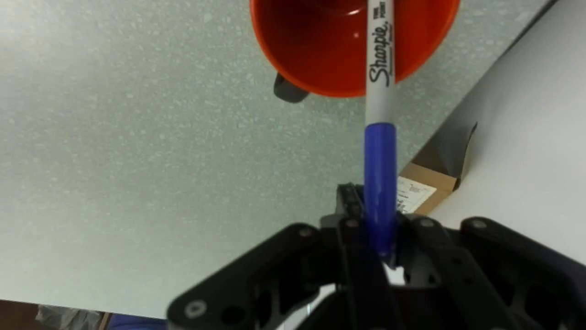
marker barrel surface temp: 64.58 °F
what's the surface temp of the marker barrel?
The marker barrel's surface temp is 64.58 °F.

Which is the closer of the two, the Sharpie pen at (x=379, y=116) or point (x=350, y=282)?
point (x=350, y=282)

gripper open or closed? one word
Closed

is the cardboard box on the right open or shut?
open, flap sticking up

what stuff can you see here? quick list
Sharpie marker, red-orange cup, cardboard box, black gripper

